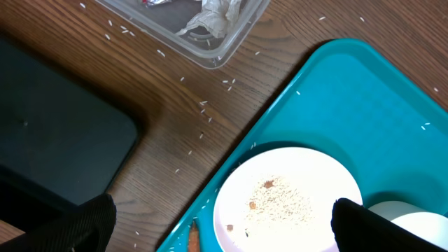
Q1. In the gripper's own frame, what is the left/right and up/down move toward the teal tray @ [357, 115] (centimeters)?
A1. Move the gripper 16 centimetres to the right and 4 centimetres down.

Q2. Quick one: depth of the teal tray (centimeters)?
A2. Roughly 28 centimetres from the viewpoint.

